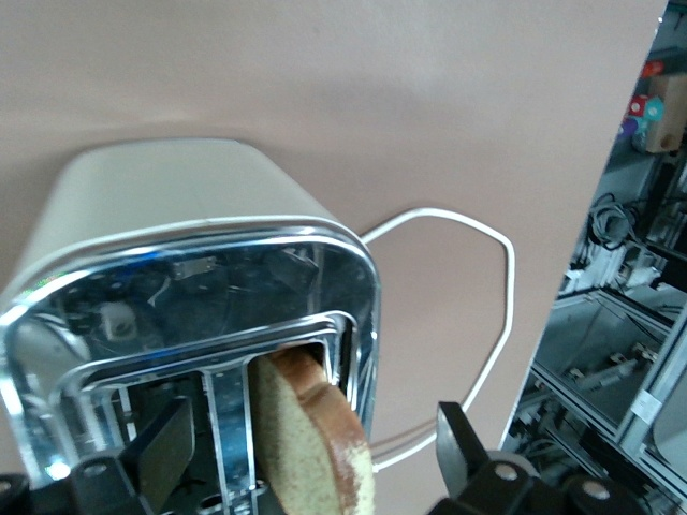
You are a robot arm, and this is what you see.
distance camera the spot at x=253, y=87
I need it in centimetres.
Around 30.0 cm.
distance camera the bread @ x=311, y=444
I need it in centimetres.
Around 18.1 cm.
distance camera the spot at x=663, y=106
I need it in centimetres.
Around 140.2 cm.
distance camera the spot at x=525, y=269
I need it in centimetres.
Around 53.3 cm.
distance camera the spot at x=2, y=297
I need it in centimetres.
Around 13.7 cm.
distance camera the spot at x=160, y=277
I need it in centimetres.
Around 14.3 cm.
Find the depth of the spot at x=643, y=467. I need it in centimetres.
Around 117.0 cm.
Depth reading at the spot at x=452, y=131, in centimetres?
Around 39.2 cm.
